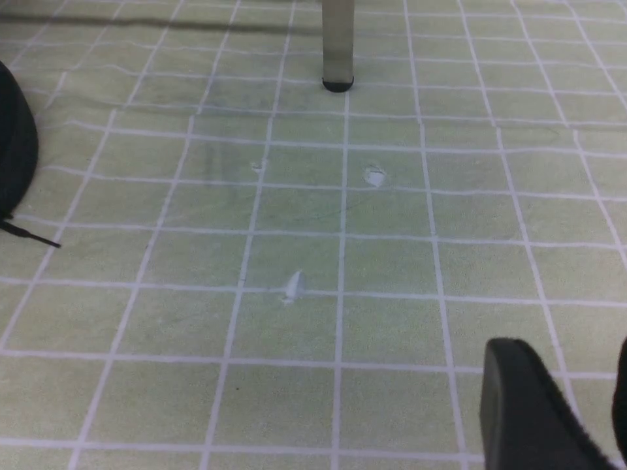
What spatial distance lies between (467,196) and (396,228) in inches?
2.33

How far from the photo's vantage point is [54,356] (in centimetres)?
30.0

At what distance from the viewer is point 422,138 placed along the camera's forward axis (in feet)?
1.43

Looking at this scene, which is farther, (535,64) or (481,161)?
(535,64)

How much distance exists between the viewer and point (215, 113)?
0.46 metres

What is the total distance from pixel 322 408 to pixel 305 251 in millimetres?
105

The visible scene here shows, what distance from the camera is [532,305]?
32.2 centimetres

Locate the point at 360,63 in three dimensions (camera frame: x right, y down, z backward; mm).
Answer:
(41, -149, -518)

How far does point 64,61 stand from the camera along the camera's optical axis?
522 millimetres

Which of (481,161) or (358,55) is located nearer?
(481,161)

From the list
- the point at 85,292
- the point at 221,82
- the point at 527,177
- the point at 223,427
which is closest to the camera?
the point at 223,427

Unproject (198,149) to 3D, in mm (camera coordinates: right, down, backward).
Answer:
(-81, -61, -426)

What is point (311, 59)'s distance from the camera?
522 millimetres

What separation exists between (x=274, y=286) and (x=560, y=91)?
31.2 cm

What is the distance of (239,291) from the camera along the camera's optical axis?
1.082 feet

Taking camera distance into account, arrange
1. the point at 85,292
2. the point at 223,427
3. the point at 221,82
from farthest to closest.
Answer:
the point at 221,82
the point at 85,292
the point at 223,427

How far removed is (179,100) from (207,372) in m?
0.26

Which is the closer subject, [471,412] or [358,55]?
[471,412]

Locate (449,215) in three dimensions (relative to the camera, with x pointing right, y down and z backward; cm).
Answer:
(8.7, -1.2, -37.5)

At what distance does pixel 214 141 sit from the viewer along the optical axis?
0.43 metres

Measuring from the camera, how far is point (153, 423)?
0.893ft

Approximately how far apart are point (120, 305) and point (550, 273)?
242 mm
